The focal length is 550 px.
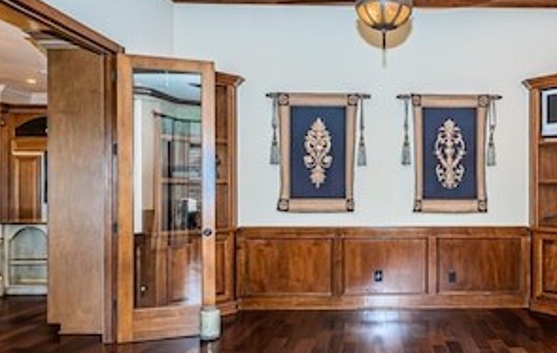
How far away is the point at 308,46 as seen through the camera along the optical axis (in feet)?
20.4

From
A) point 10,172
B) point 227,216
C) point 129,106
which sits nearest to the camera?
point 129,106

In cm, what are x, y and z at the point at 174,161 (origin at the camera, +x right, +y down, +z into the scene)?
(-89, -12, 530)

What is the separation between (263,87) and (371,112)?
1.22 metres

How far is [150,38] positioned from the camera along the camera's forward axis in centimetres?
585

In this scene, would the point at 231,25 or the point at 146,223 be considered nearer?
the point at 146,223

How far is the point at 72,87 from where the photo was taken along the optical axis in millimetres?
5416

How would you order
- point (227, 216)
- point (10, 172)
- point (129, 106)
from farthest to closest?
point (10, 172) > point (227, 216) > point (129, 106)

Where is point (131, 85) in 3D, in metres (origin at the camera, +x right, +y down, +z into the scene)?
(-1.21, -0.76, 5.18)

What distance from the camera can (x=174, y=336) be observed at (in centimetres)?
508

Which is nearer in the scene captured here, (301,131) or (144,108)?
(144,108)

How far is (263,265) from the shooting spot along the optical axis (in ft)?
20.1

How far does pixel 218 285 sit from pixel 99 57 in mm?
2419

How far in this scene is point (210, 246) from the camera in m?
5.13

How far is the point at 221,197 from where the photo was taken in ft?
20.3

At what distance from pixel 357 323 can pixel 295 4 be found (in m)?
3.49

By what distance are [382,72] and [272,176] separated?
5.50 ft

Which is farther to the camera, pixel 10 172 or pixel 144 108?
pixel 10 172

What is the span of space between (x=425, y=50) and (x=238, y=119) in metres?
2.22

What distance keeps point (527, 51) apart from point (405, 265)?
2.76 metres

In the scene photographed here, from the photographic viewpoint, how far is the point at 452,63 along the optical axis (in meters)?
5.94

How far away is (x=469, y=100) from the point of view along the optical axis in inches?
230

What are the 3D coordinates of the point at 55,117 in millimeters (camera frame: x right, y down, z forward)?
(-1889, -490, 5418)
